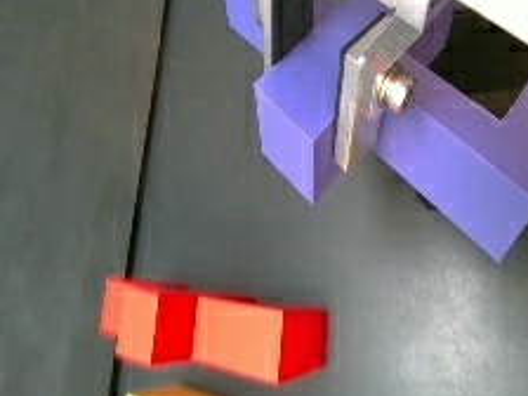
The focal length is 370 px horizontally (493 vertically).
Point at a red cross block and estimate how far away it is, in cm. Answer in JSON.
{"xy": [265, 345], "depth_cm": 21.1}
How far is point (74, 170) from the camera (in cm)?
34.6
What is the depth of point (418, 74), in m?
0.15
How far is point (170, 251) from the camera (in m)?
0.35
